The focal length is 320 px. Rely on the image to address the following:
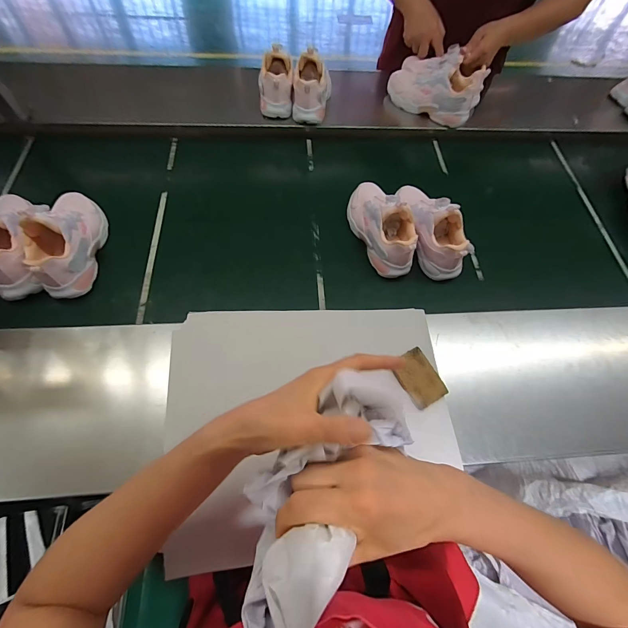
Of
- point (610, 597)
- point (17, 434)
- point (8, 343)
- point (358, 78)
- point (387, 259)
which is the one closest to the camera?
point (610, 597)

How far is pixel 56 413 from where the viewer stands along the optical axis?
3.218 ft

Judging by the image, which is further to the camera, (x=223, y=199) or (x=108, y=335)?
(x=108, y=335)

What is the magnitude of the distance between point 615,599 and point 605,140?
1.108 m

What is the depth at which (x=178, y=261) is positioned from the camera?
0.594 metres

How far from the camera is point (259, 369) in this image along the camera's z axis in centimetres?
44.9

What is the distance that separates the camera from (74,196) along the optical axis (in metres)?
0.597

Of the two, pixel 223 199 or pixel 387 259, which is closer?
pixel 387 259

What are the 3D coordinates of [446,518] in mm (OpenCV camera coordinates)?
(93, 143, 221)

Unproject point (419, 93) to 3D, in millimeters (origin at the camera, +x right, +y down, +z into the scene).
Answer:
(249, -519, 746)

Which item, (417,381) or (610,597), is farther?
(417,381)

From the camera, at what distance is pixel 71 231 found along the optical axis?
1.713ft

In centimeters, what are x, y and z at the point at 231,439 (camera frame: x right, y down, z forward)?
(-6.3, 9.5, 23.9)

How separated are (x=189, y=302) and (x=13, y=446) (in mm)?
877

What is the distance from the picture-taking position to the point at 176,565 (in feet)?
1.146

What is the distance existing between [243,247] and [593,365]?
2.099 feet

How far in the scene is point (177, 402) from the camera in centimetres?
40.7

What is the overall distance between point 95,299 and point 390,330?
1.728ft

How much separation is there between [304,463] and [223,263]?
0.453 m

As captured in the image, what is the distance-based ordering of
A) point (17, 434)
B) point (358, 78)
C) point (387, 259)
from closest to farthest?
point (387, 259) < point (17, 434) < point (358, 78)

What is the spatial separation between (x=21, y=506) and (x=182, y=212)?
0.742 meters

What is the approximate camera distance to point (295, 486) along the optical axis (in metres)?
0.226

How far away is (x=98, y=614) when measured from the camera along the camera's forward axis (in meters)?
0.255
